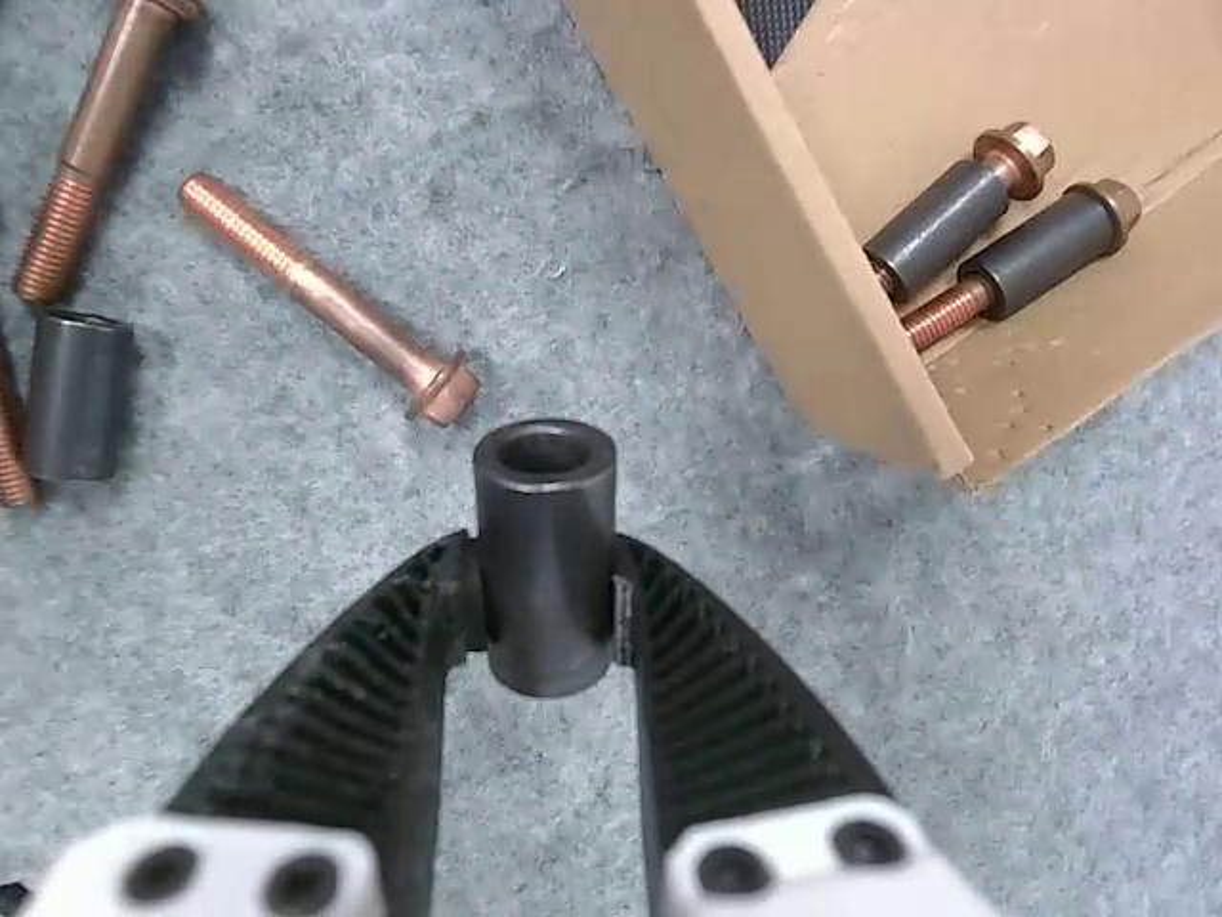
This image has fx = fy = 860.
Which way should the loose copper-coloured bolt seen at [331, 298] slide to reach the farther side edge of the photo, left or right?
right

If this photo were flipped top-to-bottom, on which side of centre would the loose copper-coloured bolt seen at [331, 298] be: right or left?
left

